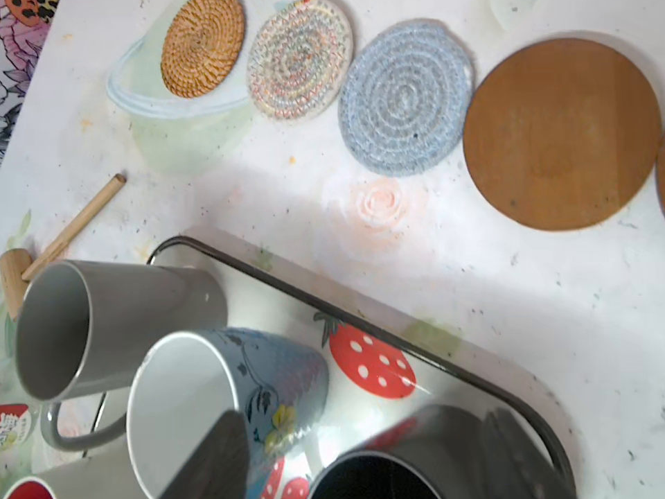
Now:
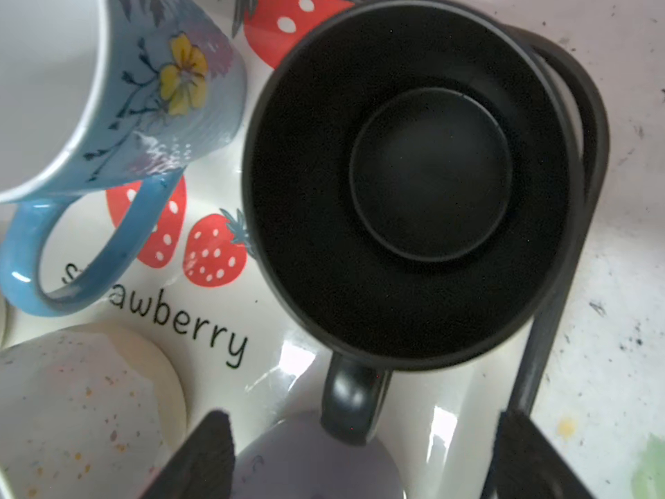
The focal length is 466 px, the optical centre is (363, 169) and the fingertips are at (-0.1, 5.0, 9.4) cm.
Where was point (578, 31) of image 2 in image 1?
[561, 389]
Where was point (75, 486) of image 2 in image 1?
out of view
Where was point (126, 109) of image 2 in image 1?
[256, 438]
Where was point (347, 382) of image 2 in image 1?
out of view
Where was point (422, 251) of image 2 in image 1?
out of view
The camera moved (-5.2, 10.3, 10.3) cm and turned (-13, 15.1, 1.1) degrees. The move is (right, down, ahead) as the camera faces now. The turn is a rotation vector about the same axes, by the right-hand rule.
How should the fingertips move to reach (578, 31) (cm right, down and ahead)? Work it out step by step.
Same point in image 1: (561, 389)
Lens distortion: small, but non-square pixels can throw off triangulation
Estimated depth ≈ 19.3 cm
Right of the camera ≈ 8.9 cm
Down from the camera ≈ -5.4 cm
From the fingertips = (right, down, depth) − fingertips = (8.9, -5.4, 19.3) − (-0.1, 5.0, 9.4) = (9.0, -10.4, 9.9) cm
If I closed now, would that point be between the fingertips? no
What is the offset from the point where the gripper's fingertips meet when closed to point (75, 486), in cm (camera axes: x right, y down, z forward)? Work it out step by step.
Same point in image 1: out of view, so can't triangulate
Estimated depth ≈ 15.3 cm
Right of the camera ≈ -9.5 cm
Down from the camera ≈ 9.7 cm
From the fingertips = (right, down, depth) − fingertips = (-9.5, 9.7, 15.3) − (-0.1, 5.0, 9.4) = (-9.4, 4.7, 5.9) cm
If I closed now, would that point be between the fingertips? no
